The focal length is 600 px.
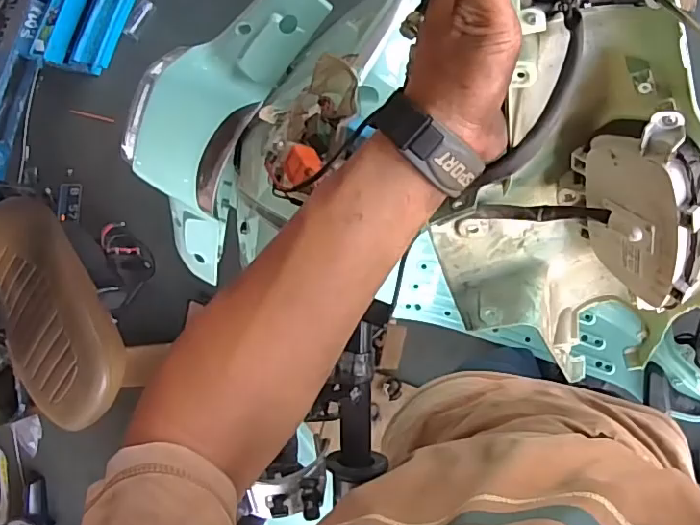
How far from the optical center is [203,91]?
2.295ft

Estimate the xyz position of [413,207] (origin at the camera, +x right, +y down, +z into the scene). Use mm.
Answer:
(32, -28, 300)

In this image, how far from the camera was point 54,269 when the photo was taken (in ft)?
4.070

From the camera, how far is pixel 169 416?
30.3cm

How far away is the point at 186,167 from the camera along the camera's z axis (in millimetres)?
731

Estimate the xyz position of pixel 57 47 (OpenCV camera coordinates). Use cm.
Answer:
(-97.9, -69.2, 166.7)

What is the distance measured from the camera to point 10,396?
63.22 inches

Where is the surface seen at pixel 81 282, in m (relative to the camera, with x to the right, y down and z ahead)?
(-0.607, 0.030, 1.231)

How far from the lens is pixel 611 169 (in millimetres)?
347

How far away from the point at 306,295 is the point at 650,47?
9.46 inches

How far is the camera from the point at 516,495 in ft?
0.924

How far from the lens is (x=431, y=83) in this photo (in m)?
0.277

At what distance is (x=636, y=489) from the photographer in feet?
0.946
